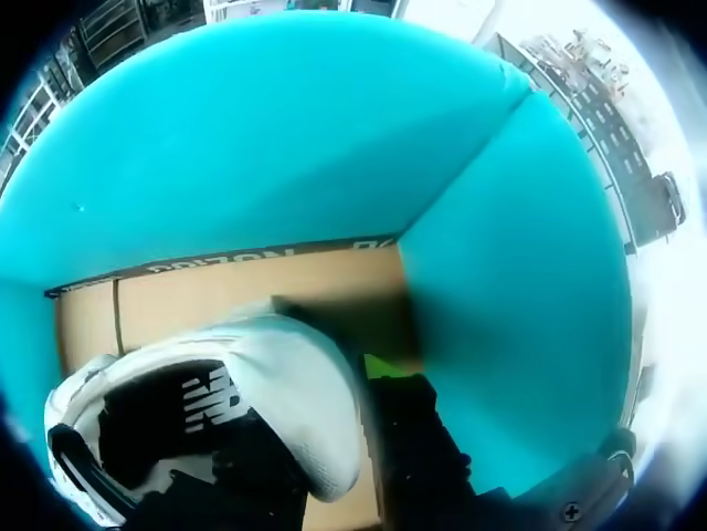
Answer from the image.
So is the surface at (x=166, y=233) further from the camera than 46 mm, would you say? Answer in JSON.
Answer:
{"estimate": true}
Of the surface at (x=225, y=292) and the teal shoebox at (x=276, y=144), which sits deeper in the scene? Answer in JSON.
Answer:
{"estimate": "surface at (x=225, y=292)"}
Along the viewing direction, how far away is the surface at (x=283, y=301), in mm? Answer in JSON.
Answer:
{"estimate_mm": 156}
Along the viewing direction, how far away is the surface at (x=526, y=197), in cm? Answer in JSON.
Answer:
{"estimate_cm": 6.0}
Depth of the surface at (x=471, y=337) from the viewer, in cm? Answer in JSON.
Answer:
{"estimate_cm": 10.2}
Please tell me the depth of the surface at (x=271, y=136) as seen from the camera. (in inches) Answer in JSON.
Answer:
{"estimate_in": 2.2}
